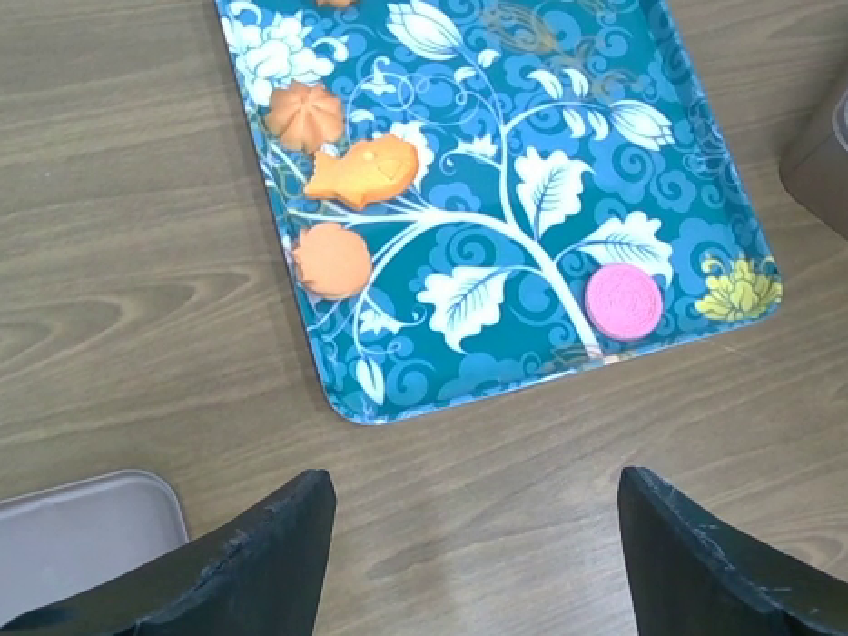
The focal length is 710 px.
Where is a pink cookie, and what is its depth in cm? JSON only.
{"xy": [623, 297], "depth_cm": 38.9}
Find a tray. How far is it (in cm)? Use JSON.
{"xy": [538, 79], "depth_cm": 42.0}
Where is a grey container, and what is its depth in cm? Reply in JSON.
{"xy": [832, 173], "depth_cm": 40.9}
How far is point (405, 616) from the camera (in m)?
0.336
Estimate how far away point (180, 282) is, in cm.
35.3
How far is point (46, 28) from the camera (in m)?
0.372
